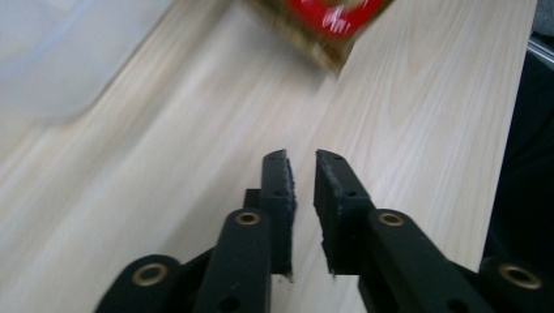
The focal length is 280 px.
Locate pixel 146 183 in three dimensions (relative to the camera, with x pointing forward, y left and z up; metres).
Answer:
(0.133, 0.061, -0.013)

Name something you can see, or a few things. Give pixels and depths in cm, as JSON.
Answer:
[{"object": "packet", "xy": [320, 22], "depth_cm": 12.4}, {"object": "container", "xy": [59, 52], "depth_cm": 14.2}]

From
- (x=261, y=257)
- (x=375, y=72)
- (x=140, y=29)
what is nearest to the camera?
(x=261, y=257)

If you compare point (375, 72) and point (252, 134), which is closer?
point (252, 134)

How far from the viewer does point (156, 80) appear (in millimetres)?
149

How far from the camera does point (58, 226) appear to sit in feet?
0.40

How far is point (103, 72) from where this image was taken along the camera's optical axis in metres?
0.14

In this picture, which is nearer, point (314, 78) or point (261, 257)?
point (261, 257)

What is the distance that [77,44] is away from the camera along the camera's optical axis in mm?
144

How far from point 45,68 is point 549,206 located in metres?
0.37

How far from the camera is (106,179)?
13.1 centimetres

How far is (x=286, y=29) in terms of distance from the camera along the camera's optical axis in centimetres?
13.4

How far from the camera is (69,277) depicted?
0.12m

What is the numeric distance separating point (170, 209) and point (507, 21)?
0.26m

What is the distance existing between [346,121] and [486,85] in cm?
10.2

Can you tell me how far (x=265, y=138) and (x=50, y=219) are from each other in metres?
0.10

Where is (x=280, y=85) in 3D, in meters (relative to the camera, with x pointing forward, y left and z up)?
(0.158, -0.003, 0.040)

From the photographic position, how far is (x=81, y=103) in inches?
5.32
